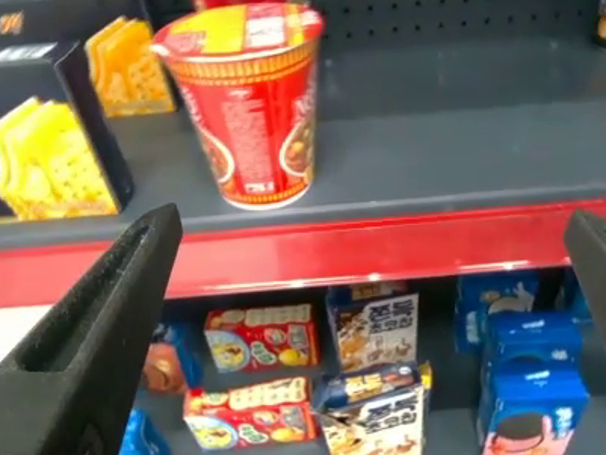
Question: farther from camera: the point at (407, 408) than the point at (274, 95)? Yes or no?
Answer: Yes.

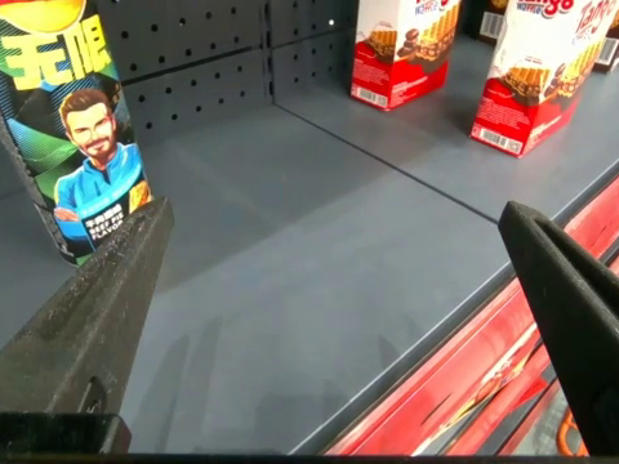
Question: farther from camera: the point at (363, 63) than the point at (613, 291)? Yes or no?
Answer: Yes.

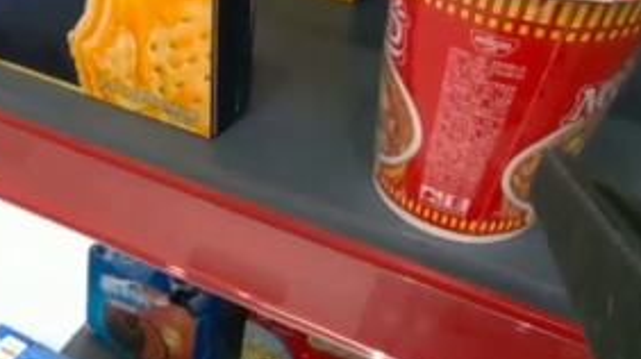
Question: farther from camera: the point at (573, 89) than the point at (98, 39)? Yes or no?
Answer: No.

